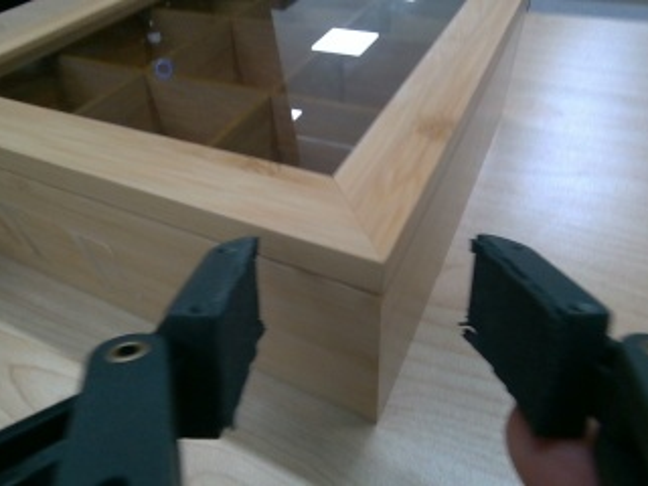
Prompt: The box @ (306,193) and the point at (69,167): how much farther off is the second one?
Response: 2.0 centimeters

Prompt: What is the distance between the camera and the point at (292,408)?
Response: 16.5 centimeters

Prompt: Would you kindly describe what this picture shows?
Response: A dark two-jawed gripper is positioned near the corner of a light wooden box with a clear lid and divided compartments, resting on a pale wood-grain surface.

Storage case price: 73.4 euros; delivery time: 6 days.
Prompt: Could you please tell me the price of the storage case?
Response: 73.4 euros

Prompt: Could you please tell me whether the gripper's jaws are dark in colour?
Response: Yes, they are.

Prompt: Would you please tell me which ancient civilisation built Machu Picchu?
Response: The Inca civilisation

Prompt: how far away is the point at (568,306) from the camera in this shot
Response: 6.8 centimeters

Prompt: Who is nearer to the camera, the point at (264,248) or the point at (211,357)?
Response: the point at (211,357)

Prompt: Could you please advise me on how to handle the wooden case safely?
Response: Support it from underneath with both hands, keep it level, and avoid pressing on the clear panel.

